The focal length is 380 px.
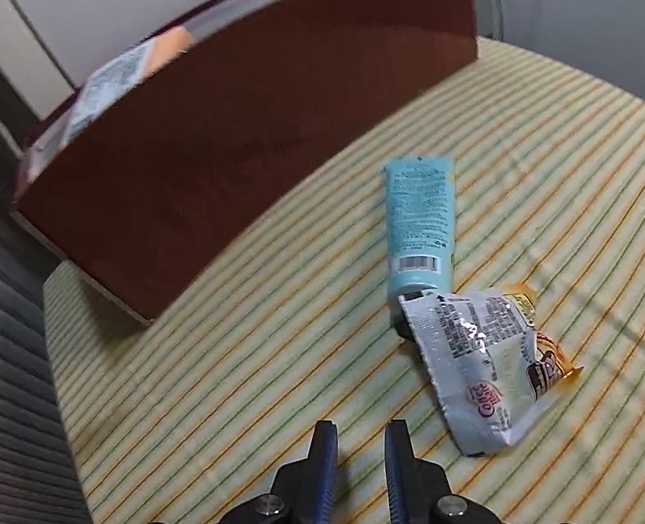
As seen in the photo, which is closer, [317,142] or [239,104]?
[239,104]

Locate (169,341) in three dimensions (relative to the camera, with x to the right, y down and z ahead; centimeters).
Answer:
(-8.2, 3.9, 18.8)

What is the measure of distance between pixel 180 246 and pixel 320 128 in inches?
4.03

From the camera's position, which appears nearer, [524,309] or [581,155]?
[524,309]

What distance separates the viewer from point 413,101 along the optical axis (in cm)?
24.8

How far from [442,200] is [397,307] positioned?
62 mm

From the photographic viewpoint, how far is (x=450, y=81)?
0.255 meters

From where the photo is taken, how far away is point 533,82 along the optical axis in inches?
9.15

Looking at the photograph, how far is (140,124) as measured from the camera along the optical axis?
14.6 centimetres

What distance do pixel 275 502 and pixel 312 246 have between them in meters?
0.136

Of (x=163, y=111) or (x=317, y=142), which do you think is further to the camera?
(x=317, y=142)

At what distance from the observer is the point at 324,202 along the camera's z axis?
0.209m

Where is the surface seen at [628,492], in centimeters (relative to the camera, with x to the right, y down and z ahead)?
(10.8, 7.6, 8.3)

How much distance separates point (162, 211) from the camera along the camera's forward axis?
0.175 metres

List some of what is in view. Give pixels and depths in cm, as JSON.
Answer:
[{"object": "brown box", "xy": [247, 110], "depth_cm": 17.9}, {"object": "blue tube", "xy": [419, 227], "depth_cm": 16.1}]

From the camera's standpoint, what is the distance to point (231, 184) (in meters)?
0.196

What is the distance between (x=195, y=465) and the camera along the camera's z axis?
14.3cm

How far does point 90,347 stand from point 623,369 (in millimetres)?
287
